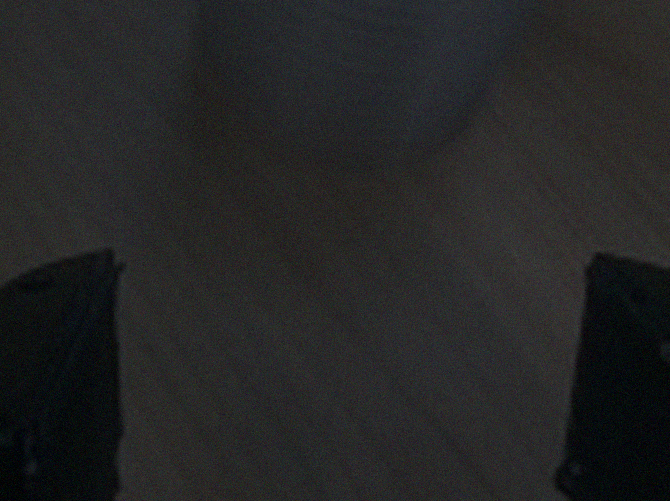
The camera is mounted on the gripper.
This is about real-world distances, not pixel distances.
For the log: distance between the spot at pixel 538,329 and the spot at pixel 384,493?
2.0 inches
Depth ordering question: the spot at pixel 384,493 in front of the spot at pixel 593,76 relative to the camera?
yes
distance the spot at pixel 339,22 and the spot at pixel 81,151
2.8 inches
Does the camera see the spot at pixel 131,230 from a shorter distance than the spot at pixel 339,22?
no
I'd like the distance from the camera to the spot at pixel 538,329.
9.5 inches
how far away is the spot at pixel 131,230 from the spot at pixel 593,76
4.8 inches
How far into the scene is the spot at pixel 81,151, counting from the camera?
9.4 inches
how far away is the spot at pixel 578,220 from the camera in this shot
10.1 inches
